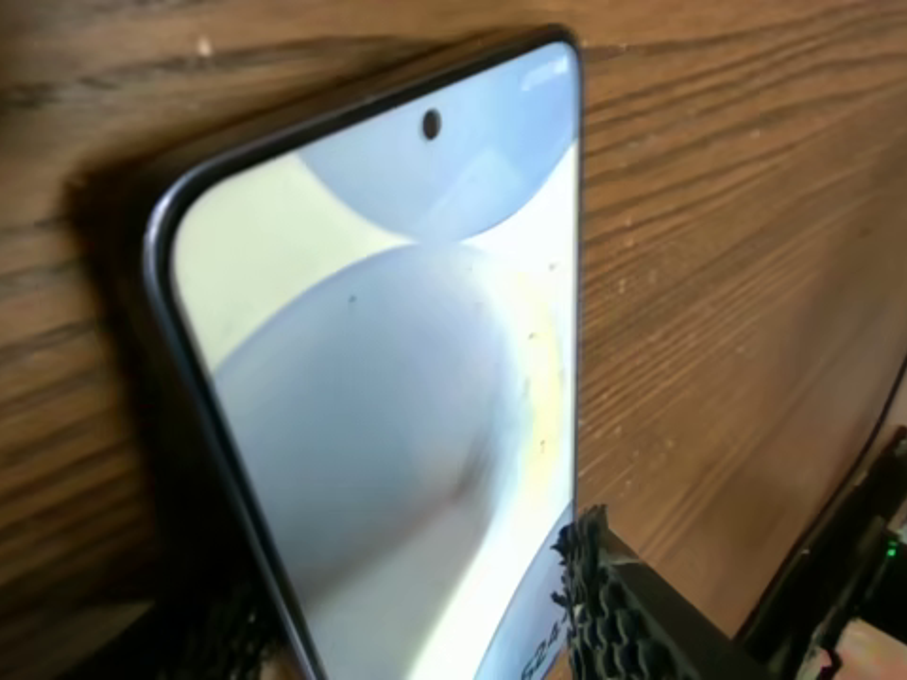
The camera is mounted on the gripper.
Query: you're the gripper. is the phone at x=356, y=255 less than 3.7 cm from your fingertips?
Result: No
